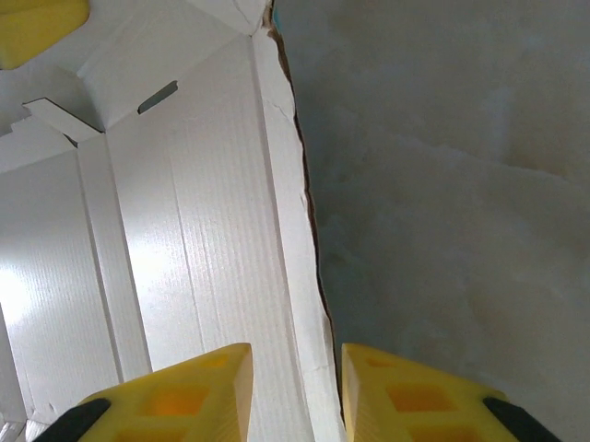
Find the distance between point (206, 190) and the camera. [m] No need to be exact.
0.11 meters
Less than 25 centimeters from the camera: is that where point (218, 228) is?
yes
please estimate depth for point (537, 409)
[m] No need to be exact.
0.13 meters
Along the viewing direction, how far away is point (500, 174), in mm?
129 millimeters
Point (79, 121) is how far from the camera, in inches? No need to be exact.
5 inches
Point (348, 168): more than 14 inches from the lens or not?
no
